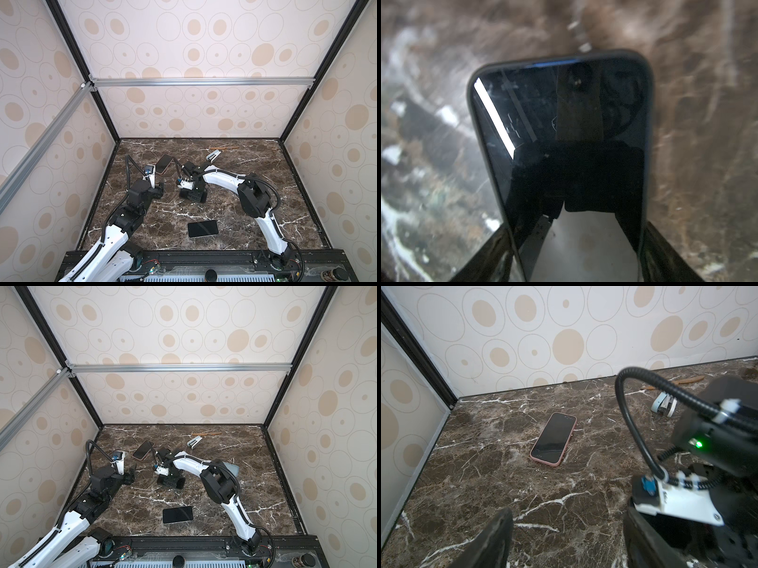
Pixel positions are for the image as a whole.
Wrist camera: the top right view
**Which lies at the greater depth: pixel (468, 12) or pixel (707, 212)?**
pixel (707, 212)

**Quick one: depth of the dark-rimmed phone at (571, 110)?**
about 7.5 centimeters

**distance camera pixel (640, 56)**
about 6.6 centimeters

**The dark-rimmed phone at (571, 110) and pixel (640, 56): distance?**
about 3.7 centimeters

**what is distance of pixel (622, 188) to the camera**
about 8.6 centimeters

